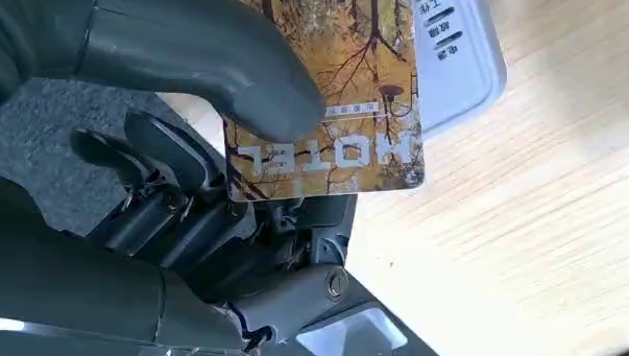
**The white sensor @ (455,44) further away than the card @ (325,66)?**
yes

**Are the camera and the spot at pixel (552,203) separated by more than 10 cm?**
yes

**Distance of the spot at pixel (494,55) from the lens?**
14.4 cm

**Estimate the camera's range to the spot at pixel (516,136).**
20.4 cm

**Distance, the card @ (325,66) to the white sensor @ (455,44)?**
5.0 cm

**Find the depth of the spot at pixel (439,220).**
23.4 cm

